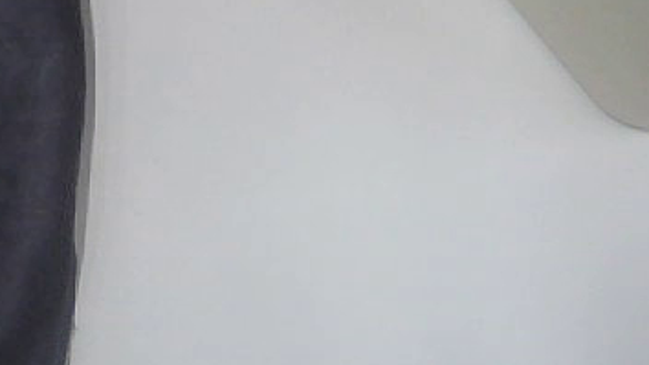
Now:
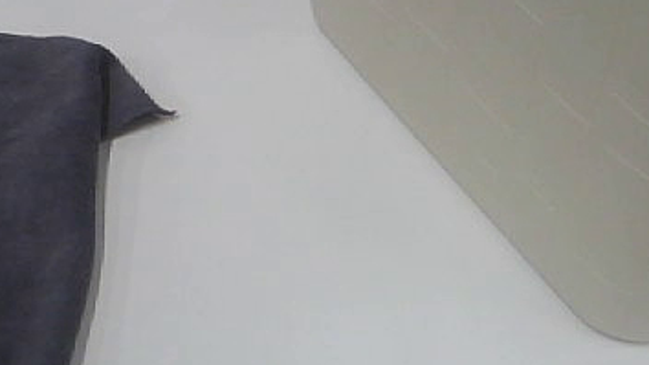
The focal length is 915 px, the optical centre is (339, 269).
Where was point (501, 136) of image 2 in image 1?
out of view
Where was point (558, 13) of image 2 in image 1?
out of view
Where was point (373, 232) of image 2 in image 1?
[380, 21]
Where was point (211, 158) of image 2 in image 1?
out of view
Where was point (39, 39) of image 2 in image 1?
out of view
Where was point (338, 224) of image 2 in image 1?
[342, 14]
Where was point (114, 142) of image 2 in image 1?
out of view
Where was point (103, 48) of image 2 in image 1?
out of view
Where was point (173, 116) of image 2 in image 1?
out of view
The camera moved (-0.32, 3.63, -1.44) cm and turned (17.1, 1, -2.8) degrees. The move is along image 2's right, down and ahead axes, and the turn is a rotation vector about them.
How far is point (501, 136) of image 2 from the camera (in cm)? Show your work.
Same point in image 1: out of view, so can't triangulate
Estimated depth ≈ 42.5 cm
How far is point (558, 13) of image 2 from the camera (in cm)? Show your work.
Same point in image 1: out of view, so can't triangulate
Estimated depth ≈ 34.3 cm
